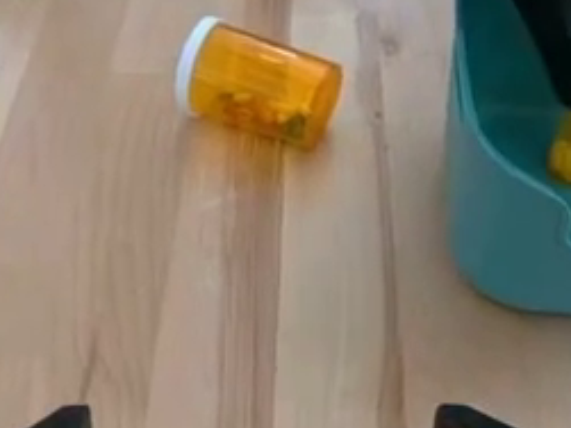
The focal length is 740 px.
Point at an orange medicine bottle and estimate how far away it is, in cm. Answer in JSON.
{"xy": [255, 85], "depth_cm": 33.2}
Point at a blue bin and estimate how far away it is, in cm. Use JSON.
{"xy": [567, 249], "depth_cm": 23.6}
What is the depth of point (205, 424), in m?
0.27
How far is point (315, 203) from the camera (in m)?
0.33
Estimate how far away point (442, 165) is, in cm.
33.5
